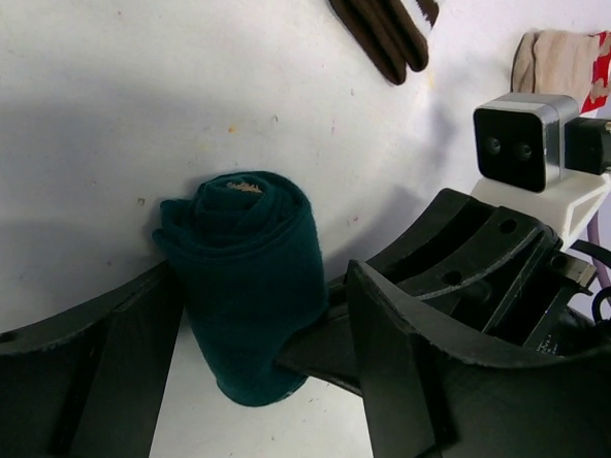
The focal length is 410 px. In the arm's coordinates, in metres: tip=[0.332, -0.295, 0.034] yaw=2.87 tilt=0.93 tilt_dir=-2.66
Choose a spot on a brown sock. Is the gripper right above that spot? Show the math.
Brown sock: at (388, 6)
Going straight down, the gripper lands at: (264, 266)
Error right in the picture ≈ 0.079 m
Error up in the picture ≈ 0.098 m
Picture right, in the arm's axes = (cos(yaw), sin(yaw)) = (cos(2.87), sin(2.87)) = (-0.963, 0.268)
Picture up, in the arm's axes = (-sin(yaw), cos(yaw)) = (-0.268, -0.963)
Move = error right × picture right + error up × picture up = 0.079 × (-0.963, 0.268) + 0.098 × (-0.268, -0.963) = (-0.102, -0.073) m
Target = tip + move = (0.332, -0.295) + (-0.102, -0.073) = (0.230, -0.368) m
Length of the move = √((-0.102)² + (-0.073)²) = 0.125 m
Lined up (within 0.02 m)? 0.125 ≥ 0.02, so no
